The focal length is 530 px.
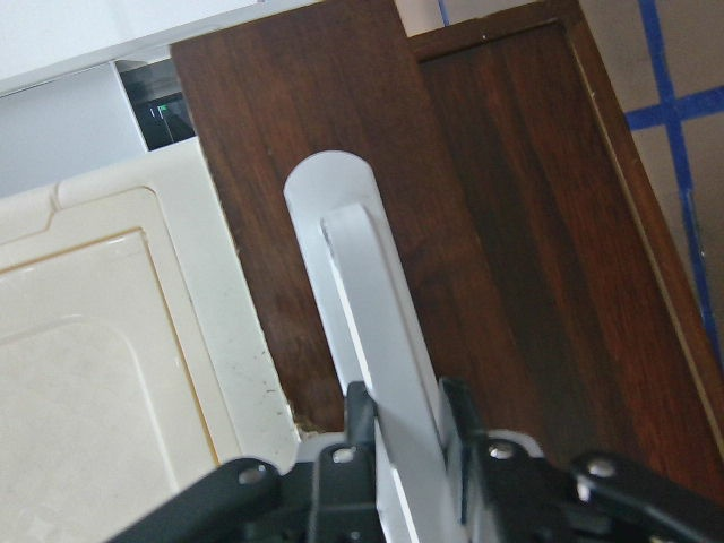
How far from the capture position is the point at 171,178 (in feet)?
0.831

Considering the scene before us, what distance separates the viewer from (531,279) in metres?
0.262

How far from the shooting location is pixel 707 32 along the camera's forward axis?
208 millimetres

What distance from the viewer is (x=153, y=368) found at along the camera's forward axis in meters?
0.248

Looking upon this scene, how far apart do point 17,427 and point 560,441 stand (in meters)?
0.255

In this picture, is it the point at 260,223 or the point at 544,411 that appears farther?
the point at 544,411

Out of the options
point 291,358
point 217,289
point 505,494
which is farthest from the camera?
point 217,289

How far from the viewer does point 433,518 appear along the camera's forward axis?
0.461 ft

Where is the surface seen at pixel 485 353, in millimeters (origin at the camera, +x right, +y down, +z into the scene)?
(40, 29, 186)

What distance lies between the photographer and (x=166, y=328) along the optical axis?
249 millimetres

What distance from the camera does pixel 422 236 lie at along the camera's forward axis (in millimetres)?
184

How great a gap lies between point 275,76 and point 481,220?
126 mm

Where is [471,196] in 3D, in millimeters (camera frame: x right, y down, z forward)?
(49, -36, 263)

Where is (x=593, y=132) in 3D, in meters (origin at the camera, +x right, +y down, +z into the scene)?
(0.113, -0.070, 0.270)

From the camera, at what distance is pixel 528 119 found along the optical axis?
26.8 cm

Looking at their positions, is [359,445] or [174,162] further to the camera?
[174,162]

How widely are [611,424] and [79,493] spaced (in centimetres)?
25.4

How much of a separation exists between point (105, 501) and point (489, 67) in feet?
0.915

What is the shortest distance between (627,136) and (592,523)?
0.224 m

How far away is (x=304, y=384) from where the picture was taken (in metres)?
0.180

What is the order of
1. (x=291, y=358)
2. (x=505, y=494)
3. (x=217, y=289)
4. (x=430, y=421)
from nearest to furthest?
(x=505, y=494)
(x=430, y=421)
(x=291, y=358)
(x=217, y=289)

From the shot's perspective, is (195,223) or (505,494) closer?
(505,494)

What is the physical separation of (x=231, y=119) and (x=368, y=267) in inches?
3.04
